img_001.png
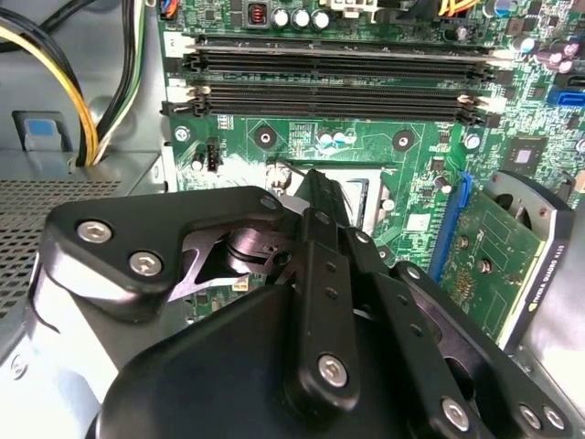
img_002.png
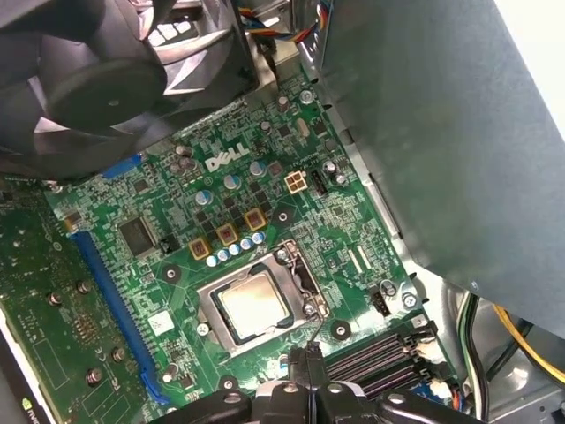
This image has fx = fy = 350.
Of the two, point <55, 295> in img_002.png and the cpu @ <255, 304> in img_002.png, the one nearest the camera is point <55, 295> in img_002.png.
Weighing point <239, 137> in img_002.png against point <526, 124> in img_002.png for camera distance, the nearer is point <526, 124> in img_002.png.
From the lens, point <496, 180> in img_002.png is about 88 mm away.
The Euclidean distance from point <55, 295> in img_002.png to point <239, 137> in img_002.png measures 125 mm.
